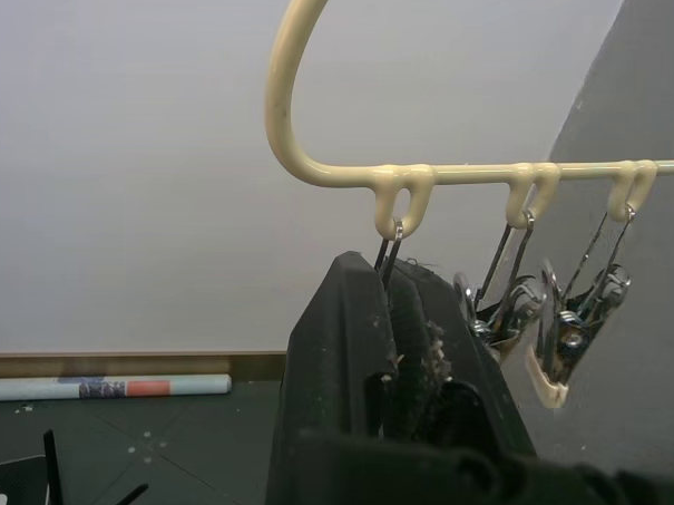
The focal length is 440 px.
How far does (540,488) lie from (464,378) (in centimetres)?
1.9

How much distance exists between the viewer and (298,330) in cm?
7.3

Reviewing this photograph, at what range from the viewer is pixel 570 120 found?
84.9cm

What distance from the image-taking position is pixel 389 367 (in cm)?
6.3

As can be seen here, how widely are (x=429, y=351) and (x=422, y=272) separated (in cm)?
2.1

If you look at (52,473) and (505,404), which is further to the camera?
(52,473)

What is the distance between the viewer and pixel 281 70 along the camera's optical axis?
0.288 ft

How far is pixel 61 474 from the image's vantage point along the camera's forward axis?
2.868ft

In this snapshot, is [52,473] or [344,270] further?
[52,473]

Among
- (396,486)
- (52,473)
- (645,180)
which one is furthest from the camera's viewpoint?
(52,473)

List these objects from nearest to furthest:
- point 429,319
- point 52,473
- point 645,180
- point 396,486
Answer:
1. point 396,486
2. point 429,319
3. point 645,180
4. point 52,473

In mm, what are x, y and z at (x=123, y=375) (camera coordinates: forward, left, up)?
(953, 463, -265)

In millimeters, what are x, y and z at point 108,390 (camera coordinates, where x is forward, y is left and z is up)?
(948, 492, -298)

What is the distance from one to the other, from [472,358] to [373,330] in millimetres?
16

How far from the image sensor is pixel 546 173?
0.126 metres

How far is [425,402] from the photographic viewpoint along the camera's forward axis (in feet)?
0.210

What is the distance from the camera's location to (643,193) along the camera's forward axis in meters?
0.156

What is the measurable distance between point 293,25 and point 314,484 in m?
0.073

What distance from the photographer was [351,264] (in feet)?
0.269

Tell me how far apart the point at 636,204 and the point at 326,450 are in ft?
0.530

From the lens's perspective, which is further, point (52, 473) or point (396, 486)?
point (52, 473)

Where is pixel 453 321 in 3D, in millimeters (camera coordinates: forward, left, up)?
(73, -20, -12)
